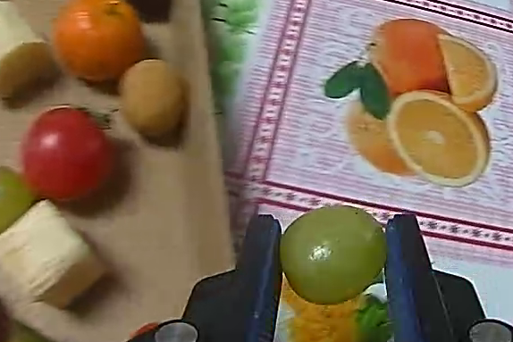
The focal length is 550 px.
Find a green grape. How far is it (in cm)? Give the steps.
Position in the image: (331, 251)
Endpoints: (319, 208), (349, 298)
Size in the image = sqrt((349 - 319)^2 + (298 - 208)^2) = 95 px
True size ≈ 2.2 cm
Distance = focal length * true size / size in the image = 550 * 2.2 / 95 = 12.7 cm
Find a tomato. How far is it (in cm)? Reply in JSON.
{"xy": [68, 154], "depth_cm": 17.0}
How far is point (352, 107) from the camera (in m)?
0.239
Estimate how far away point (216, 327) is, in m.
0.084
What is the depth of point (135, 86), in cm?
19.8
